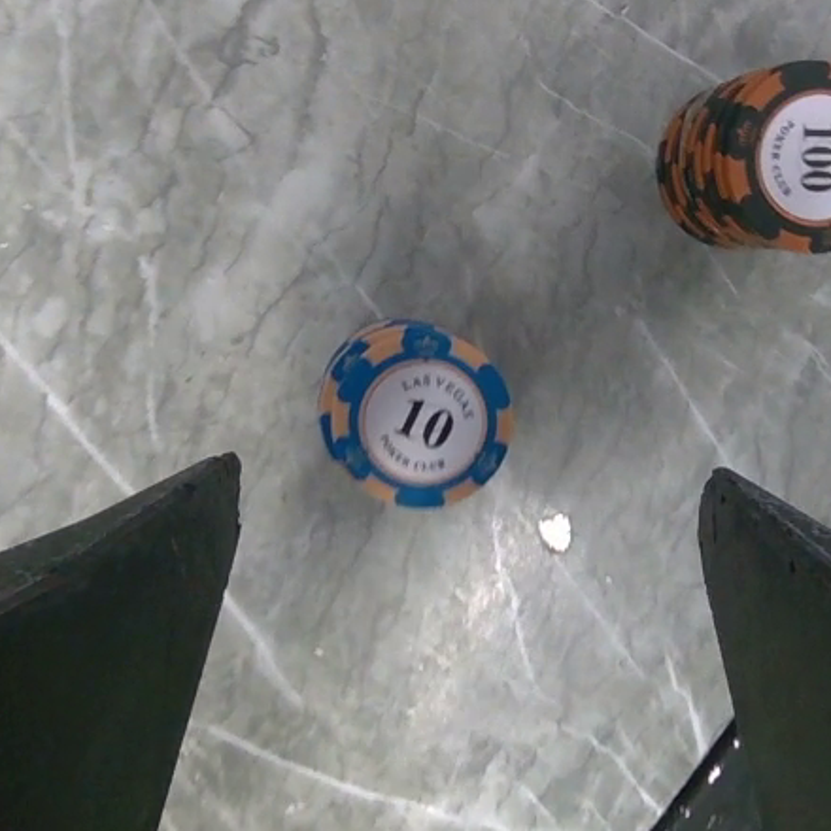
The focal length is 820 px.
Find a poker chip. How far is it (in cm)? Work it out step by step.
Pixel: (782, 150)
Edge pixels: (781, 65), (781, 250)
Span in the image = 250 − 65 = 185 px
Real span ≈ 3.8 cm
Distance from the camera = focal length × real span ÷ span in the image = 820 × 3.8 ÷ 185 = 16.8 cm
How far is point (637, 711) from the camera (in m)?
0.222
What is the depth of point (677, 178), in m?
0.189
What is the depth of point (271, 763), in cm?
21.6
